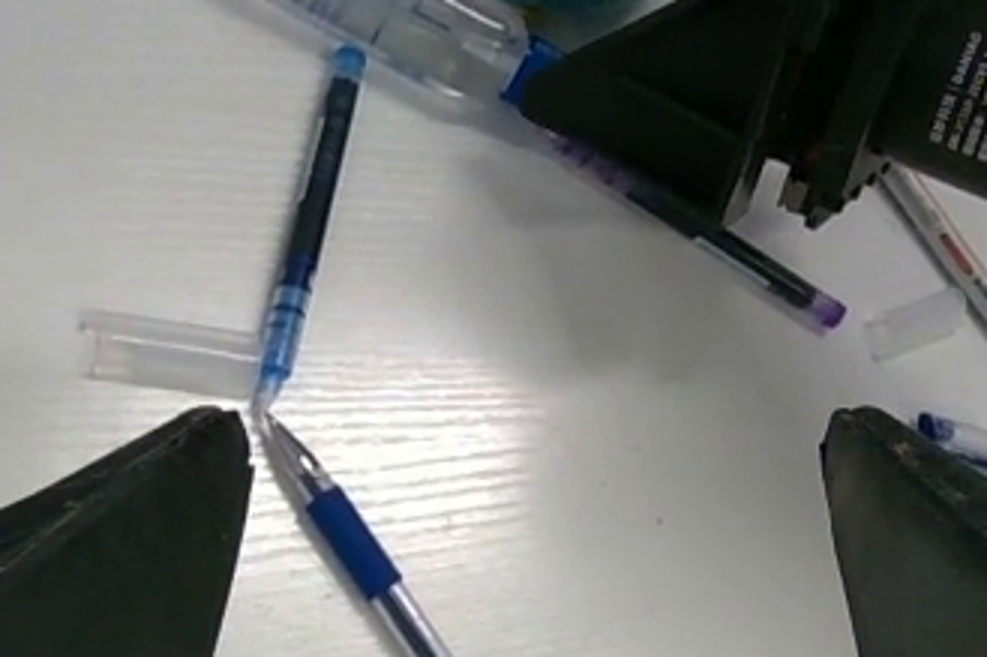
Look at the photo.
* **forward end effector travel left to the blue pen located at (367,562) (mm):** 50
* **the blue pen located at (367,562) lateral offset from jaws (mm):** left by 46
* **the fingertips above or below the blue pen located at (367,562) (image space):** above
